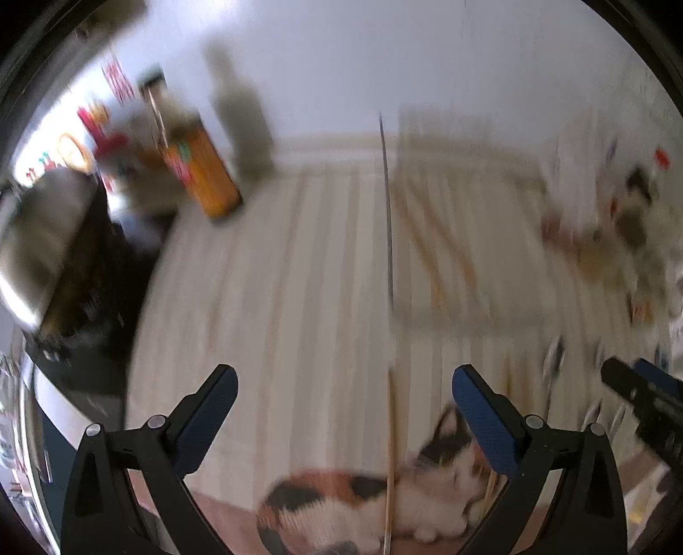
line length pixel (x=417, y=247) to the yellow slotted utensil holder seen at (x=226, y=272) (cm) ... Not in frame.
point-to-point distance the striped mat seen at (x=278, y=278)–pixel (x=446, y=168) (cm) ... 29
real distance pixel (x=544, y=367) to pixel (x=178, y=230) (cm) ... 54
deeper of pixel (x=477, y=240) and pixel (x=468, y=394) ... pixel (x=477, y=240)
